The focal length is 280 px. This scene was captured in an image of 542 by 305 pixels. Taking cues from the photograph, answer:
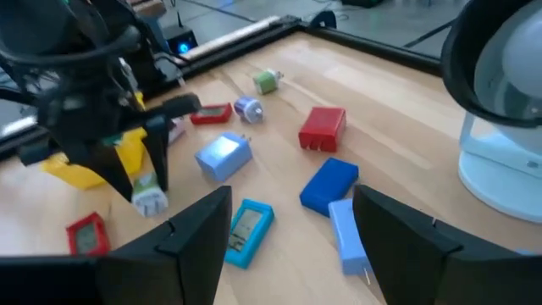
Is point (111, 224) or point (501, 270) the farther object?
point (111, 224)

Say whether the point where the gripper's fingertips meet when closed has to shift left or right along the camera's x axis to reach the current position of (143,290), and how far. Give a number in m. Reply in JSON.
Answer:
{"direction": "left", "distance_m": 0.032}

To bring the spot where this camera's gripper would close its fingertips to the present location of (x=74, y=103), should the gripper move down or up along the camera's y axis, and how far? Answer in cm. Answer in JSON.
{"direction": "up", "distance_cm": 5.7}

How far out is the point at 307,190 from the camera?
27.6 centimetres

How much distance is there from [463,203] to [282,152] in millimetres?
196

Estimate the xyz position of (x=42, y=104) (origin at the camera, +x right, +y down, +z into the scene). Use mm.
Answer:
(-200, -41, 240)

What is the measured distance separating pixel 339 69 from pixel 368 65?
0.050 m

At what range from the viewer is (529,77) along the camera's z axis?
0.168m

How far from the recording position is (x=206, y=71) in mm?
610

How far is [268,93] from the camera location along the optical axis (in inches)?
18.70

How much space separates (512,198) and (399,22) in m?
2.955

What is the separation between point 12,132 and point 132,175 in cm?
37.0

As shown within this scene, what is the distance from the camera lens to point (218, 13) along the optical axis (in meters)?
4.433

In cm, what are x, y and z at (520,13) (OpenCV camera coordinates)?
(16.0, -8.7, 17.5)

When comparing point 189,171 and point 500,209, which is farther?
point 189,171

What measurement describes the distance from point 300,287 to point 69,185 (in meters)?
0.373

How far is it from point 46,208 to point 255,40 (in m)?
0.517

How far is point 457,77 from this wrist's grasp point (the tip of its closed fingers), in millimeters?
152

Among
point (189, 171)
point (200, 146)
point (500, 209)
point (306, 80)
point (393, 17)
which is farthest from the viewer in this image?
point (393, 17)

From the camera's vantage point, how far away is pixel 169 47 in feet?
7.276

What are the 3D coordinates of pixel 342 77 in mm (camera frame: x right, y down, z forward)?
(122, -122, 458)

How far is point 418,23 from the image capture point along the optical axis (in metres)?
2.542

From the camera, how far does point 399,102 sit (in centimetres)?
37.4

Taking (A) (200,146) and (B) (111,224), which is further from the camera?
(A) (200,146)

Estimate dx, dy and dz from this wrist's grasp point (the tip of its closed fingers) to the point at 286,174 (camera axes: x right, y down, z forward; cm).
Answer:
(1.0, 0.9, 21.4)

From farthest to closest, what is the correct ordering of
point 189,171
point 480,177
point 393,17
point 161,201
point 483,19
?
point 393,17 → point 189,171 → point 161,201 → point 480,177 → point 483,19

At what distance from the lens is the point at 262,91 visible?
471 mm
